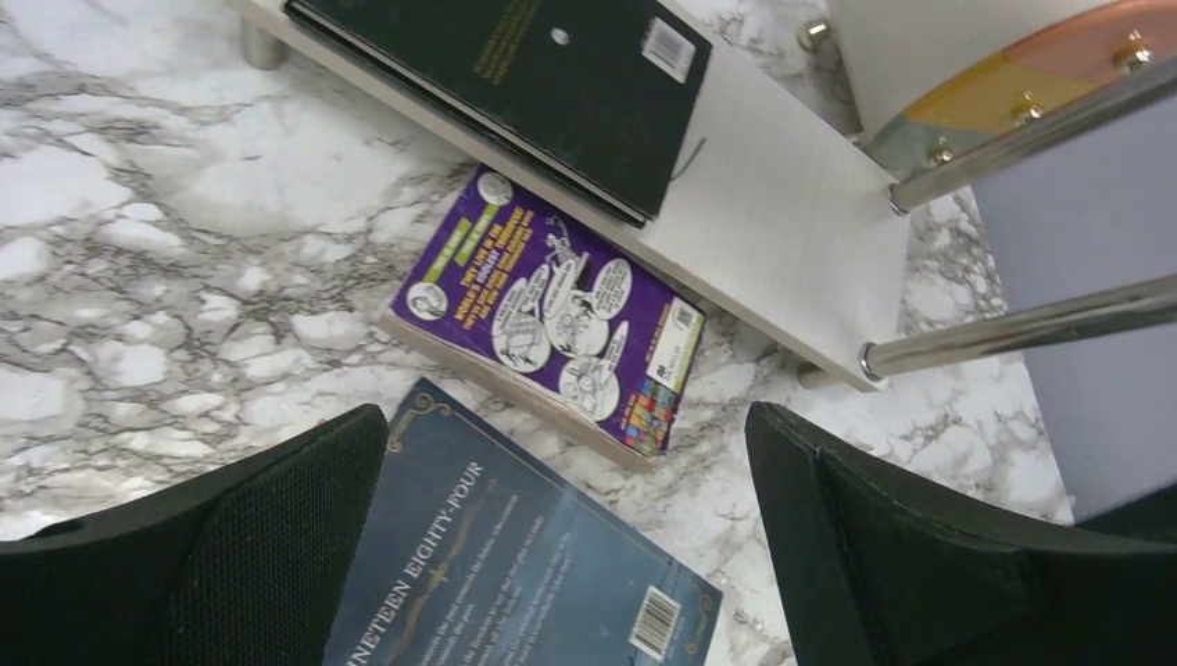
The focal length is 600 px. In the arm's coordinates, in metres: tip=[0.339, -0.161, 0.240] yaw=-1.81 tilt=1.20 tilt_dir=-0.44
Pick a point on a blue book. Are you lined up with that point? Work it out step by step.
Blue book: pixel (504, 576)
Going straight down, the gripper lands at: (428, 460)
Gap right in the image ≈ 0.039 m
Gap up in the image ≈ -0.052 m
Image right, in the arm's axes = (cos(yaw), sin(yaw)) = (cos(-1.81), sin(-1.81)) = (-0.237, -0.972)
Image up, in the arm's axes = (-sin(yaw), cos(yaw)) = (0.972, -0.237)
Move = gap right * image right + gap up * image up = 0.039 * (-0.237, -0.972) + (-0.052) * (0.972, -0.237) = (-0.060, -0.026) m
Goal = tip + move = (0.339, -0.161) + (-0.060, -0.026) = (0.279, -0.187) m
Length of the move = sqrt((-0.060)^2 + (-0.026)^2) = 0.065 m
Lined up (within 0.02 m)? 0.065 >= 0.02, so no
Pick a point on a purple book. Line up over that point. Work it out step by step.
Purple book: pixel (533, 299)
Going straight down, the gripper lands at: (428, 460)
Gap right in the image ≈ 0.071 m
Gap up in the image ≈ 0.107 m
Image right, in the arm's axes = (cos(yaw), sin(yaw)) = (cos(-1.81), sin(-1.81)) = (-0.237, -0.972)
Image up, in the arm's axes = (-sin(yaw), cos(yaw)) = (0.972, -0.237)
Move = gap right * image right + gap up * image up = 0.071 * (-0.237, -0.972) + 0.107 * (0.972, -0.237) = (0.087, -0.094) m
Goal = tip + move = (0.339, -0.161) + (0.087, -0.094) = (0.426, -0.255) m
Length of the move = sqrt(0.087^2 + (-0.094)^2) = 0.128 m
Lined up before moving (within 0.02 m)? 0.128 >= 0.02, so no
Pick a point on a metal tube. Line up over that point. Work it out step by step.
Metal tube: pixel (1141, 89)
Going straight down, the gripper lands at: (428, 460)
Gap right in the image ≈ 0.383 m
Gap up in the image ≈ 0.226 m
Image right, in the arm's axes = (cos(yaw), sin(yaw)) = (cos(-1.81), sin(-1.81)) = (-0.237, -0.972)
Image up, in the arm's axes = (-sin(yaw), cos(yaw)) = (0.972, -0.237)
Move = gap right * image right + gap up * image up = 0.383 * (-0.237, -0.972) + 0.226 * (0.972, -0.237) = (0.129, -0.426) m
Goal = tip + move = (0.339, -0.161) + (0.129, -0.426) = (0.468, -0.587) m
Length of the move = sqrt(0.129^2 + (-0.426)^2) = 0.445 m
Lined up before moving (within 0.02 m)? 0.445 >= 0.02, so no
